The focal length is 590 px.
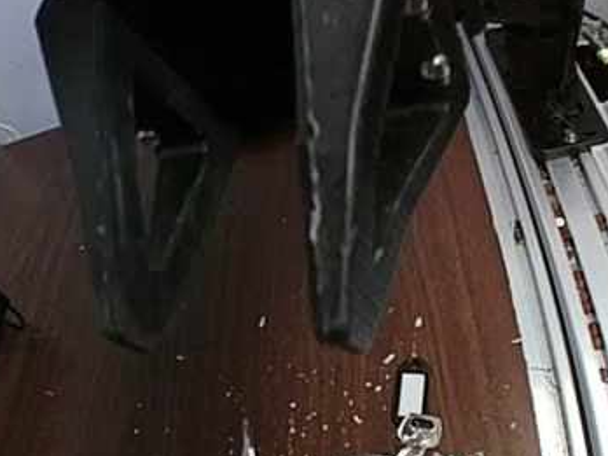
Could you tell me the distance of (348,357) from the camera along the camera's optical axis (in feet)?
1.288

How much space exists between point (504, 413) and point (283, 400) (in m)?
0.145

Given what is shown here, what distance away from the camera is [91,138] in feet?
0.348

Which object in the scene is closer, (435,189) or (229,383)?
(229,383)

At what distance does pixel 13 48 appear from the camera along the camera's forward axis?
2.420 ft

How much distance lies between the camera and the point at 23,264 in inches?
22.61

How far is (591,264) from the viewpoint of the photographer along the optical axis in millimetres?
377

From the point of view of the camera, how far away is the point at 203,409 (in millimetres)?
398

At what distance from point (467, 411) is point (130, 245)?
29.0cm

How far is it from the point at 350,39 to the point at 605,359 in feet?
1.075

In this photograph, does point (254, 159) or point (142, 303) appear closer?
point (142, 303)

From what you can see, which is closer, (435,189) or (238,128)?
(238,128)

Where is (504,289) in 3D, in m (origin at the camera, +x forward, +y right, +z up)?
(0.389, 0.138, -0.042)

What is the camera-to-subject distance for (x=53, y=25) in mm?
114

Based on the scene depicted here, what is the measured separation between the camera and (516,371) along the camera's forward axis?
348 millimetres

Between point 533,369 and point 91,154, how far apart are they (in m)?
0.320

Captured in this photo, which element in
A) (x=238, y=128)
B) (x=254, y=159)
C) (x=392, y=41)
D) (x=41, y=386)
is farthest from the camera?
(x=254, y=159)

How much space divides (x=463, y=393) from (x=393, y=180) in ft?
0.897

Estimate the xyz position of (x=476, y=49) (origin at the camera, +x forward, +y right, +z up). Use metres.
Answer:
(0.580, 0.183, 0.184)

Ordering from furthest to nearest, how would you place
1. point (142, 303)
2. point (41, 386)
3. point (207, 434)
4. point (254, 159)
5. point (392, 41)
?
point (254, 159)
point (41, 386)
point (207, 434)
point (142, 303)
point (392, 41)

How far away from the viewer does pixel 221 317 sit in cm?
45.0

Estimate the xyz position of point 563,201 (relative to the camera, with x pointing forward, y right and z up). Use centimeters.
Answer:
(41.9, 19.8, 1.8)

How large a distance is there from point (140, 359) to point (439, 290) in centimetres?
23.4
